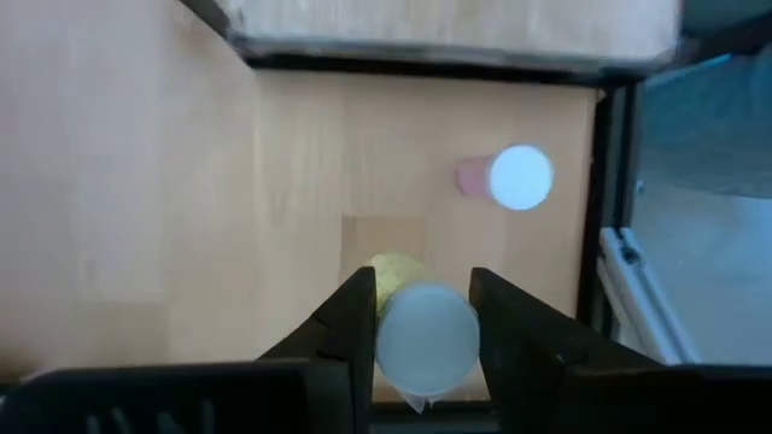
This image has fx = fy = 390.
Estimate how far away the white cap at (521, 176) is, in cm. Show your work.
True size ≈ 2.6 cm
Edge pixels: (521, 145), (521, 209)
Size in pixels = 209 − 145 = 64 px
Distance = focal length × true size / size in pixels = 390 × 2.6 / 64 = 15.8 cm
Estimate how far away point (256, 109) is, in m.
0.206
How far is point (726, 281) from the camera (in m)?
1.124
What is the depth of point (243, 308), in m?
0.217
